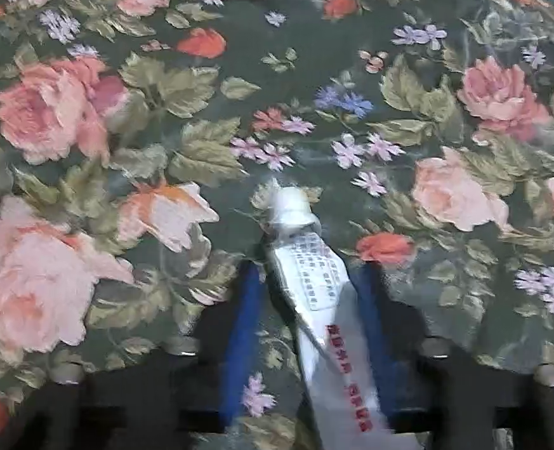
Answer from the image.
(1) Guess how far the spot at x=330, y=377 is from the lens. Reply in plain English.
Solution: 102 mm, roughly.
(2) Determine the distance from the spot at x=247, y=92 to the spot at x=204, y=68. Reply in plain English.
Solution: Straight line: 24 mm.
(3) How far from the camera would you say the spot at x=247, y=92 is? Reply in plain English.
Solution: It's roughly 159 mm from the lens.
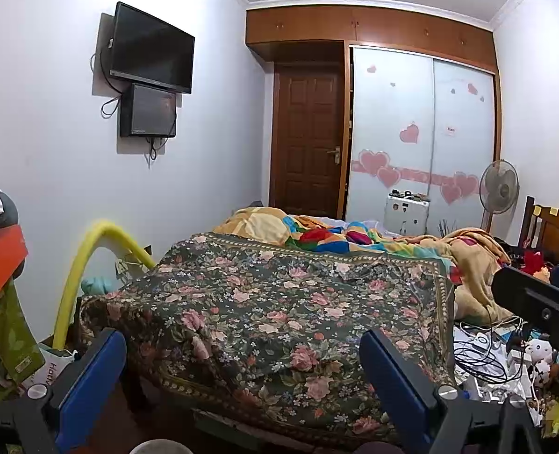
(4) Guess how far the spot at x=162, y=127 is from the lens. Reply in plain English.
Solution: 1449 mm, roughly.
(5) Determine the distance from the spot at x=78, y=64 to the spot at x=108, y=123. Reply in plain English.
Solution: Straight line: 355 mm.
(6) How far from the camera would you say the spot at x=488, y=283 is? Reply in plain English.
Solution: It's roughly 893 mm from the lens.
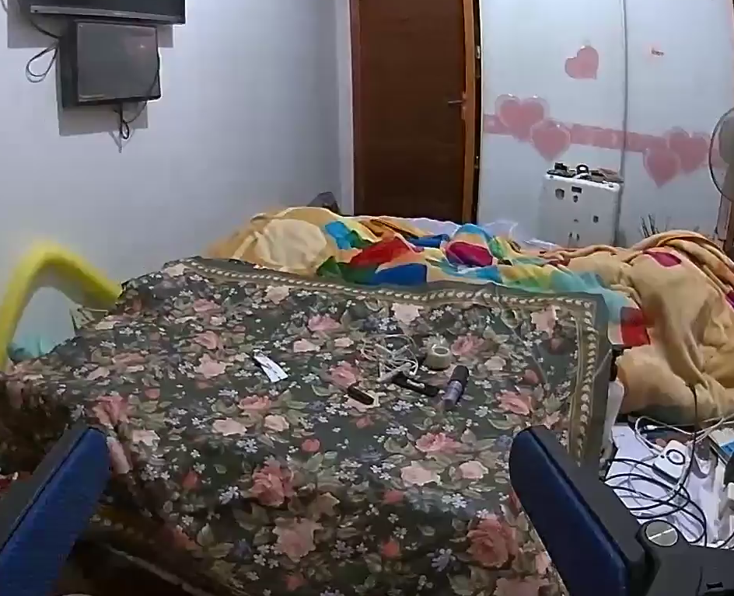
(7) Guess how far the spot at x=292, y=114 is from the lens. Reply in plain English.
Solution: 2546 mm, roughly.
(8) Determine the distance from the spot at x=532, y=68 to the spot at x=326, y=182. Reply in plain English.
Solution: Straight line: 1525 mm.
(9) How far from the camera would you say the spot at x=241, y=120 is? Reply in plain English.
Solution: It's roughly 2101 mm from the lens.
